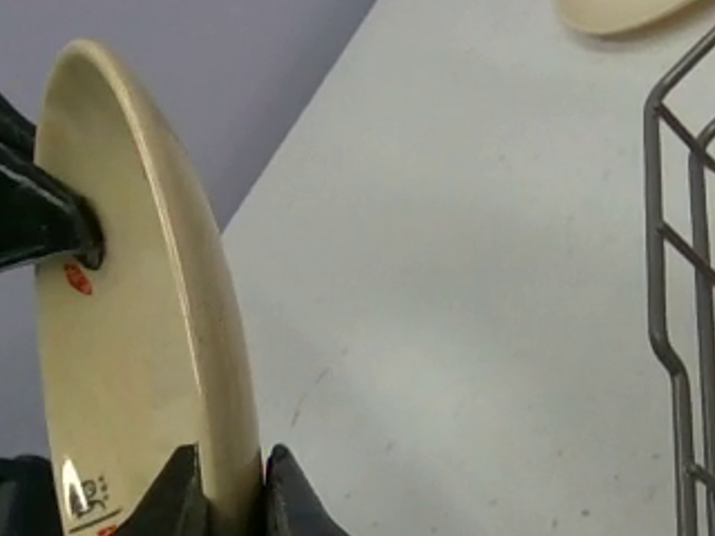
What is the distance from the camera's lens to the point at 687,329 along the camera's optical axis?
1.310 feet

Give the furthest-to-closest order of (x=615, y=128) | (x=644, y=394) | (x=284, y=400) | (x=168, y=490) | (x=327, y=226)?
(x=327, y=226) > (x=284, y=400) > (x=615, y=128) > (x=644, y=394) > (x=168, y=490)

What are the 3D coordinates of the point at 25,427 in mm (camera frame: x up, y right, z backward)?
(-152, -316, -799)

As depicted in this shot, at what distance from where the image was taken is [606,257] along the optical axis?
1.487ft

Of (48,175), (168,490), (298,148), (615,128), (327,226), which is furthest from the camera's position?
(298,148)

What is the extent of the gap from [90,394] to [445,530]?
26.4cm

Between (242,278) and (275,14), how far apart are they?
0.245 metres

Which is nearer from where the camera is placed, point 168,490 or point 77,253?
point 168,490

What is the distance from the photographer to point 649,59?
505 mm

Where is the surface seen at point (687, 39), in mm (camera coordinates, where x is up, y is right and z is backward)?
(118, 170, -493)

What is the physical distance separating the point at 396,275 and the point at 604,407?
192 millimetres

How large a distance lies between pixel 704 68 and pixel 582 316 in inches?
5.59

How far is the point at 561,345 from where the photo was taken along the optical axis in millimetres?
444

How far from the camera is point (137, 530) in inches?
3.89

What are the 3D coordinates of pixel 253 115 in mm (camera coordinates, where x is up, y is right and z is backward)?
(139, -96, -811)

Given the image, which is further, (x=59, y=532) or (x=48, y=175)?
(x=59, y=532)

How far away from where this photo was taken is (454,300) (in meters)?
0.518

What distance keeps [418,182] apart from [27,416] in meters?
0.447

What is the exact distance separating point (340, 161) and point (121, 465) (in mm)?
516

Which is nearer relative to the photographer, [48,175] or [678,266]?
[48,175]

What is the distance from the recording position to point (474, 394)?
0.467 m

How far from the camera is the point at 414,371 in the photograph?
0.510 metres

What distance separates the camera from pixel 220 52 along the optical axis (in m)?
0.780
